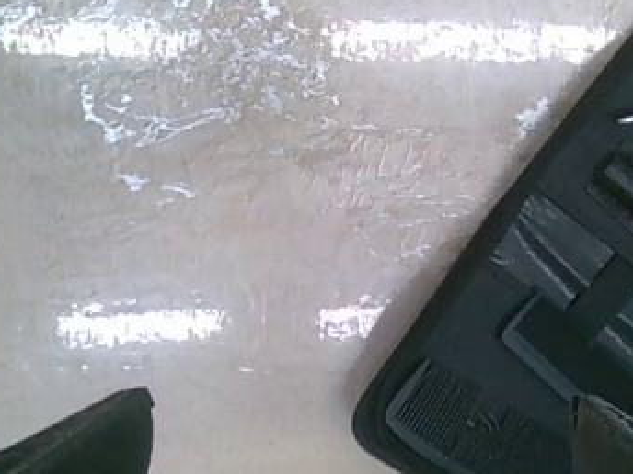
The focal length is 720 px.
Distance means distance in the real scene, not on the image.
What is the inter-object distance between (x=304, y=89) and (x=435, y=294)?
9.2 centimetres

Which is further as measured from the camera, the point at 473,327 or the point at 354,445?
the point at 354,445

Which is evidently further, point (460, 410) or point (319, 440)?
point (319, 440)

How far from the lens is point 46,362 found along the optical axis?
0.287 meters

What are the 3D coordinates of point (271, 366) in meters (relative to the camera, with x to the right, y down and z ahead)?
(-0.018, 0.052, 0.290)

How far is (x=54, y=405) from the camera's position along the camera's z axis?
11.46 inches

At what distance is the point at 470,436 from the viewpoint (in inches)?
10.86

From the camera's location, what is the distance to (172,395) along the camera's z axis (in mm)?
292

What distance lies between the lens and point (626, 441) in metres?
0.107

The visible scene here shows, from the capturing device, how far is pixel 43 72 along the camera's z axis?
0.868 feet

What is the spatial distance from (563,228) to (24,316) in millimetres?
210

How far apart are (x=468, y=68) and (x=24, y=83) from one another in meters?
0.157

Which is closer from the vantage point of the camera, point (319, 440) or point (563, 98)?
point (563, 98)

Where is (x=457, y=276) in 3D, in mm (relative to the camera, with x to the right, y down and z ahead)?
(54, 15, 273)

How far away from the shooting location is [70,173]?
272mm

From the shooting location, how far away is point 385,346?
289 mm

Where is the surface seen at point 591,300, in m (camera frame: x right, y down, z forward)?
(0.111, 0.025, 0.278)

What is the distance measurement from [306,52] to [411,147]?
0.169ft

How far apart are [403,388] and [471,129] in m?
0.102

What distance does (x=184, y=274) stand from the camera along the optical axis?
28.1 centimetres

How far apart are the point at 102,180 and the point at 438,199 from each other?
0.410ft
